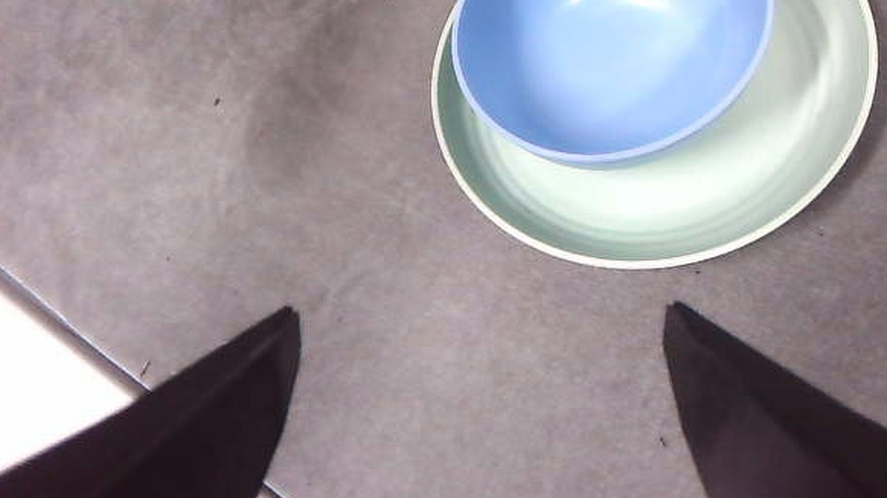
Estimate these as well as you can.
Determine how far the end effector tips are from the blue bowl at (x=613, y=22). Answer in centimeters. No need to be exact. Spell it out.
twenty-six centimetres
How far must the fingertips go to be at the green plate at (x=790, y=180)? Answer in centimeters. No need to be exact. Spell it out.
twenty-one centimetres
